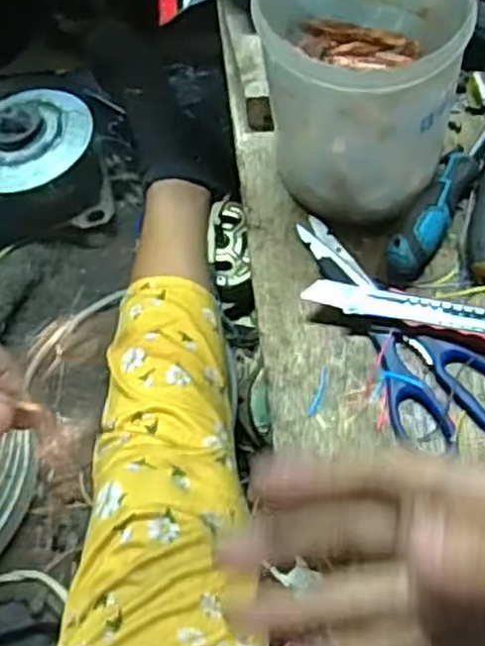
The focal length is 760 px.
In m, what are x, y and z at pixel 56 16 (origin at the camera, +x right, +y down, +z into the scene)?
(-0.234, -0.390, 0.974)

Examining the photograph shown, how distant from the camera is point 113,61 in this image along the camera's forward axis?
829mm

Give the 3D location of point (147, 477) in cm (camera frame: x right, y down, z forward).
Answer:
(-6.8, 11.3, 58.4)

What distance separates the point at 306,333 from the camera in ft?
1.788

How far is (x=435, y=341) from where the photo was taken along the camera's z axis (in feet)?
1.718

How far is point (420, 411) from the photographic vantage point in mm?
515

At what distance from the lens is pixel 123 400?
671 millimetres

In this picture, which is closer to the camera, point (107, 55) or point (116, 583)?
point (116, 583)

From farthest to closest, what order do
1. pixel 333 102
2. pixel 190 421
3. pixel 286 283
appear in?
pixel 190 421 → pixel 286 283 → pixel 333 102

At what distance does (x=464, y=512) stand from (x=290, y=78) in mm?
312

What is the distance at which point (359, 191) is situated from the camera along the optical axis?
529 mm

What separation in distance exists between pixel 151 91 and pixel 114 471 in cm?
44.1

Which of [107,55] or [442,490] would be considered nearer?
[442,490]

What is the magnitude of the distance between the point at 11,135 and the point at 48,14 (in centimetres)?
20.8

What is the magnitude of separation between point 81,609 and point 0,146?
534mm

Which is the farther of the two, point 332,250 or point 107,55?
point 107,55

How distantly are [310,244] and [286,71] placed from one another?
5.63 inches

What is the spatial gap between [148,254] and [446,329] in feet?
1.246

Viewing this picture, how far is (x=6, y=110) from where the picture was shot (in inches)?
34.54

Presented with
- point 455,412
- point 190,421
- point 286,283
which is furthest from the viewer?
point 190,421

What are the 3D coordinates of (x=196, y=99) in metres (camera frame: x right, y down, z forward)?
(-0.054, -0.270, 0.914)

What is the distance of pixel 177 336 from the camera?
70.6 cm

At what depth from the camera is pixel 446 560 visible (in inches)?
8.85
